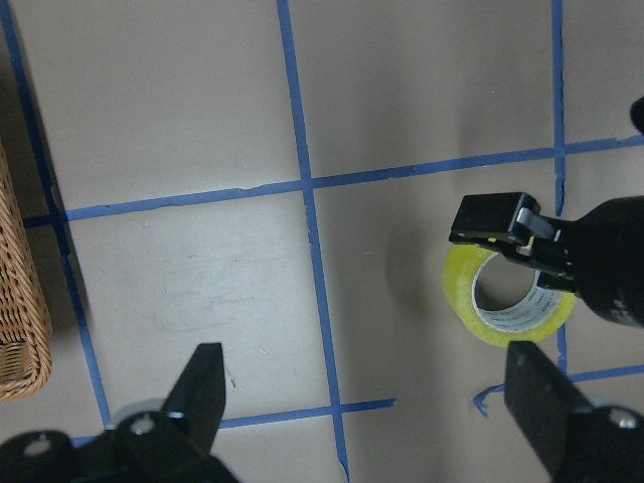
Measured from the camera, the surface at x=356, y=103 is 16.6 inches away.
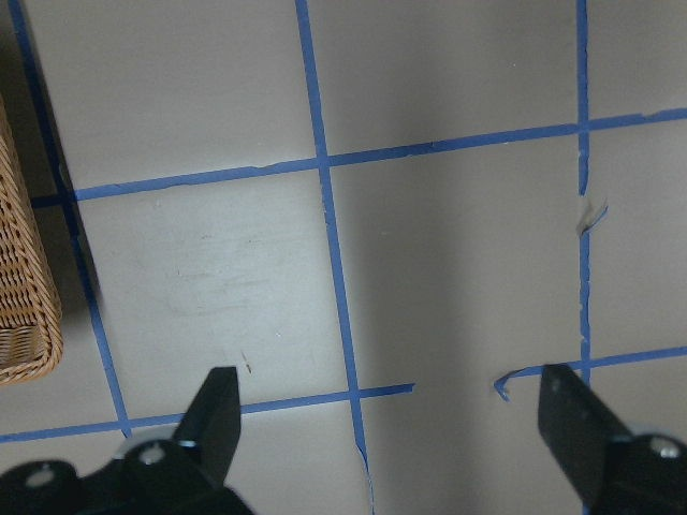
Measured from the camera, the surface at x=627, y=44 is 17.1 inches away.
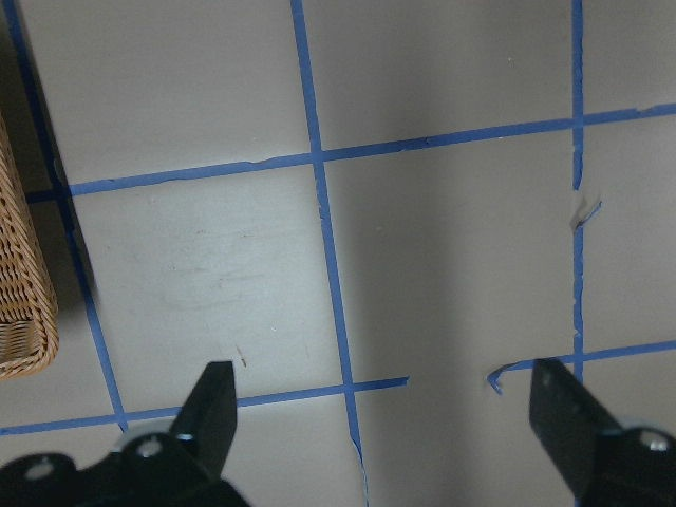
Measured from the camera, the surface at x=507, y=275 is 18.9 inches away.
